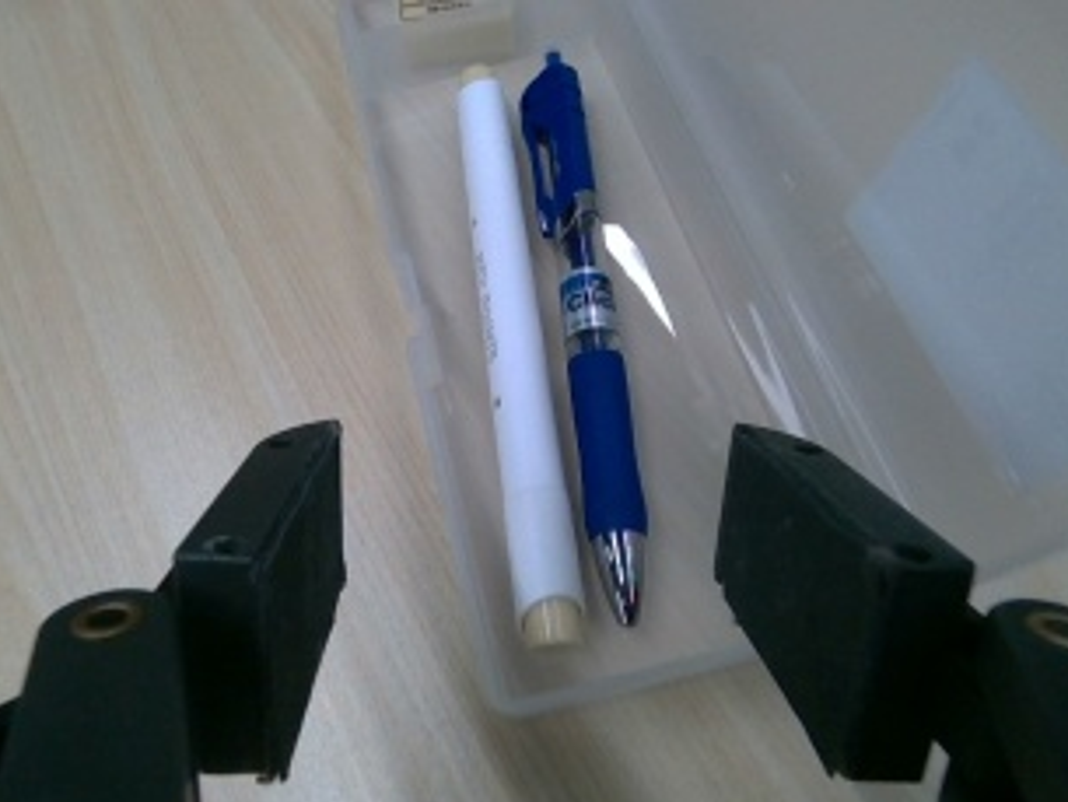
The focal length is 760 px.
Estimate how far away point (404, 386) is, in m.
0.173
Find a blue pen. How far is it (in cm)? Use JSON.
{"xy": [614, 516], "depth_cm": 14.1}
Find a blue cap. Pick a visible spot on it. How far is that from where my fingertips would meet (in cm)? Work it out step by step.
Where the fingertips would meet: pixel (517, 464), depth ≈ 11.2 cm
Blue cap: pixel (555, 131), depth ≈ 18.6 cm
Forward = object depth − fingertip depth = 18.6 − 11.2 = 7.4 cm
Right of the fingertips ≈ 1.5 cm
Down from the fingertips ≈ -7.7 cm
Distance = √(forward² + right² + down²) = √(7.4² + 1.5² + (-7.7)²) = 10.8 cm
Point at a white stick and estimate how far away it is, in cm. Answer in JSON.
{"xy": [534, 481], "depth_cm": 14.6}
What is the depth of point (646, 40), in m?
0.212
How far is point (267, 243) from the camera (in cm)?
19.6
